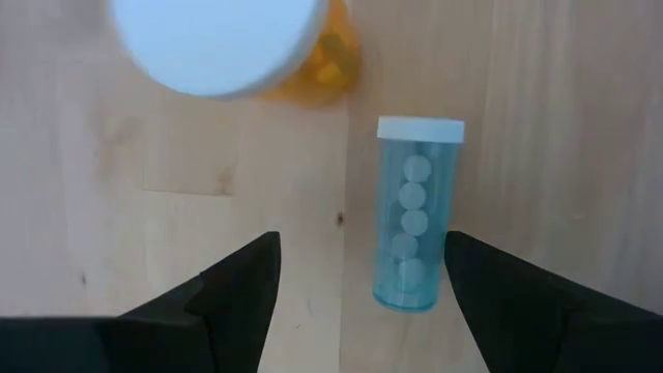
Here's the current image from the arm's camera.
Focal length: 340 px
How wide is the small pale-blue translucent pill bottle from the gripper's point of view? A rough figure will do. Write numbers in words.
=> Two centimetres
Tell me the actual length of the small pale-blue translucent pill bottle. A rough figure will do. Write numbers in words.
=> Six centimetres
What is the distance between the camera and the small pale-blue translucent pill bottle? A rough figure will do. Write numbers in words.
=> Ten centimetres
